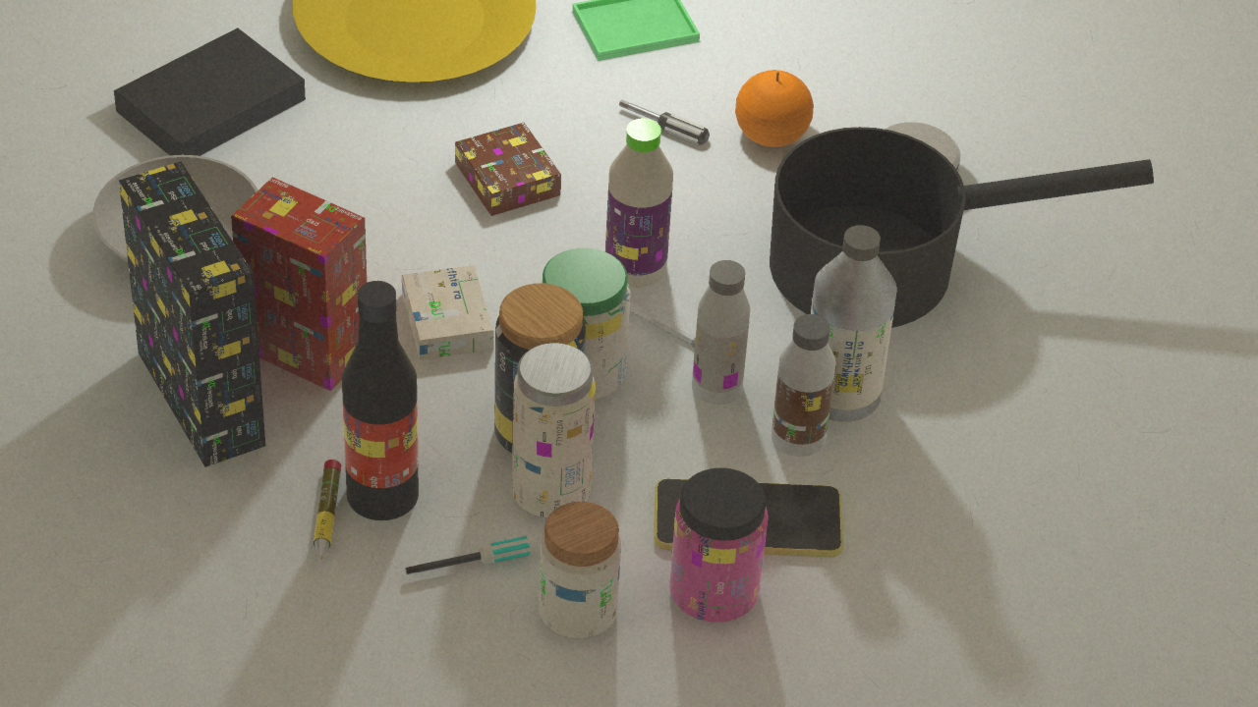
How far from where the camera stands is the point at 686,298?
2547 millimetres

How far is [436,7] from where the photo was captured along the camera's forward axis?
2.823m

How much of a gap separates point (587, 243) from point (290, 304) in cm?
32.1

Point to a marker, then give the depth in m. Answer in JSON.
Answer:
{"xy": [326, 507], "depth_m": 2.332}

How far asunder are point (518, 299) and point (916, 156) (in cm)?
45.3

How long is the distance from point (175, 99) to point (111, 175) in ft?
0.324

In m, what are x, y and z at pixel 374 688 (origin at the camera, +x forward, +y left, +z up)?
(2.219, 0.199, -0.263)

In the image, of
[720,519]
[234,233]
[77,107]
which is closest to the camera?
[720,519]

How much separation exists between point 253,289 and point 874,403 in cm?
55.1

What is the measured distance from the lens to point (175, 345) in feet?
7.648

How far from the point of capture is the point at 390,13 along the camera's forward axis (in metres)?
2.813

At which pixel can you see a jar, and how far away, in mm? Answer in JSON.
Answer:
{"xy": [552, 428], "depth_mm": 2270}

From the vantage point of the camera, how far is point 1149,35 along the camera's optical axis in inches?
112.01

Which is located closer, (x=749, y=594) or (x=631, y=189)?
(x=749, y=594)

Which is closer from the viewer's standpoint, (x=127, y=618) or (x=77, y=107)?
(x=127, y=618)

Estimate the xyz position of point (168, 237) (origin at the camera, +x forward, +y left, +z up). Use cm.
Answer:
(227.9, 37.0, 9.4)

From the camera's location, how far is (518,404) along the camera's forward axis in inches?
89.52

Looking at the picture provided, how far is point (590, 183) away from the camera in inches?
104.41

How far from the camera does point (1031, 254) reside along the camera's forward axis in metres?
2.607
